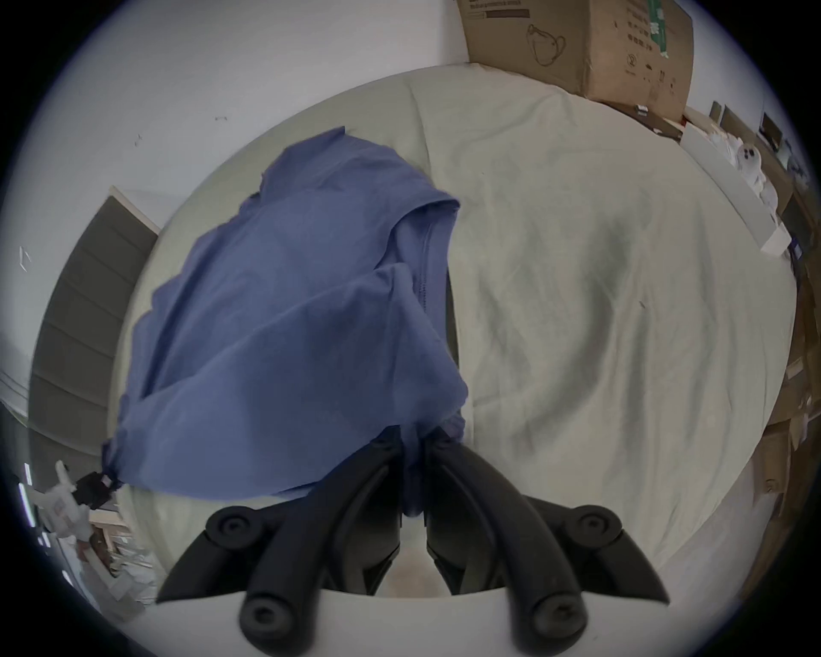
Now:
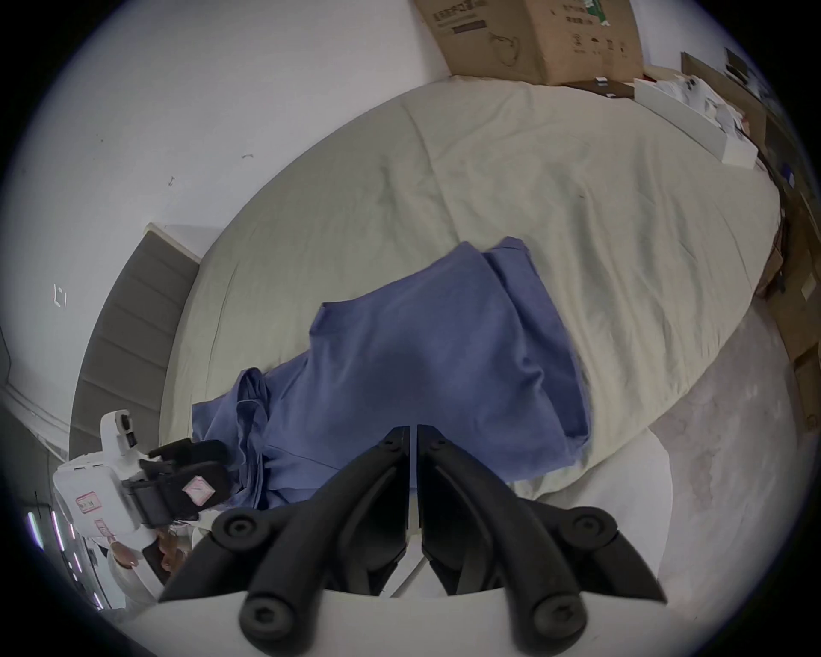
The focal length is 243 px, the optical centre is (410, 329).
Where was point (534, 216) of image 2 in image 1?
[577, 311]
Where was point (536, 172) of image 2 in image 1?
[583, 224]
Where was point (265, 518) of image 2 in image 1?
on the gripper
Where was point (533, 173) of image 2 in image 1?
[580, 225]
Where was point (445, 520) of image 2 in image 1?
on the gripper
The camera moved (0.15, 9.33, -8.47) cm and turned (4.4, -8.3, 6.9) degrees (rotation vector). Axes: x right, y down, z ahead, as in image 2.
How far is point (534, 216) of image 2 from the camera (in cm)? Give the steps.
In image 1: (577, 311)
Lens distortion: too large to triangulate
Estimated depth ≈ 19.9 cm
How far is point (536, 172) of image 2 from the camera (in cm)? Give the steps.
In image 1: (583, 224)
Lens distortion: too large to triangulate
Estimated depth ≈ 22.0 cm
